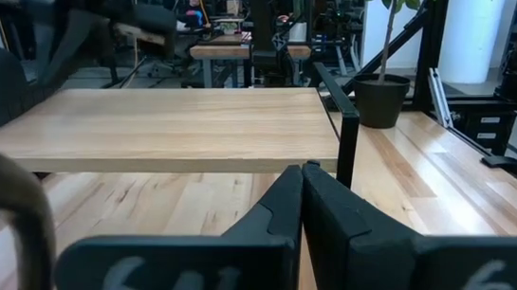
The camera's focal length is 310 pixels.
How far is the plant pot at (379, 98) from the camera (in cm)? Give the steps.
True size ≈ 9.2 cm
Opposite edges: (382, 85), (382, 128)
Size in pixels = 128 − 85 = 43 px
Distance from the camera = focal length × true size / size in pixels = 310 × 9.2 / 43 = 66.3 cm
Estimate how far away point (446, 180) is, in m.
0.449
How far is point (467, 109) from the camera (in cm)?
65.1
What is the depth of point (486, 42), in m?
3.010
